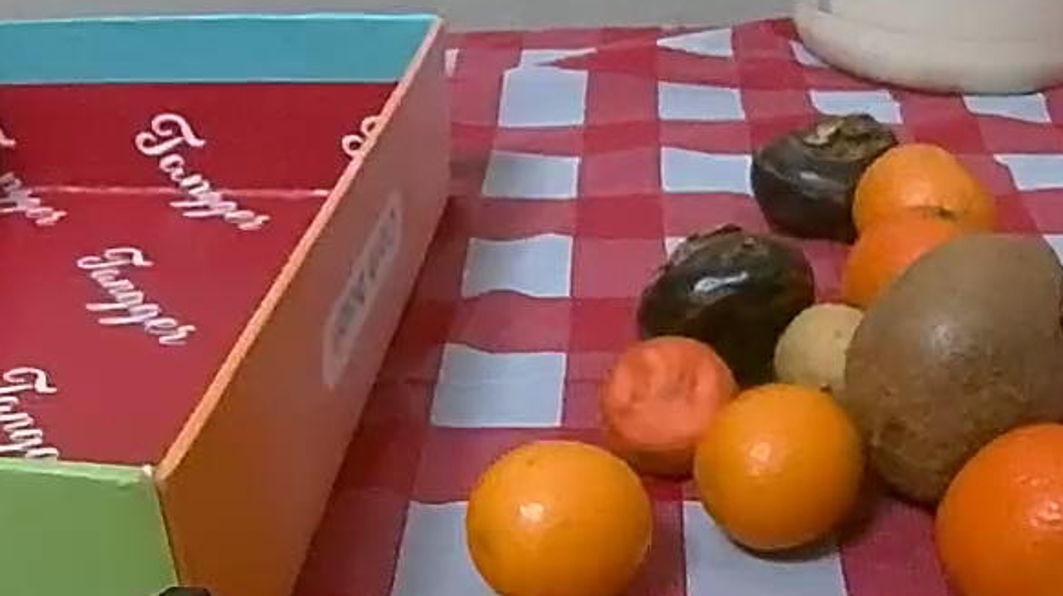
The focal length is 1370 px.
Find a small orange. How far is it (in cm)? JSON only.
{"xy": [782, 465], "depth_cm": 25.1}
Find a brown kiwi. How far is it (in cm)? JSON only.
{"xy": [965, 350], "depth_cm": 25.3}
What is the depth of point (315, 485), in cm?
26.0
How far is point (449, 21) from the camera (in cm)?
62.1
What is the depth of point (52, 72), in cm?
39.6
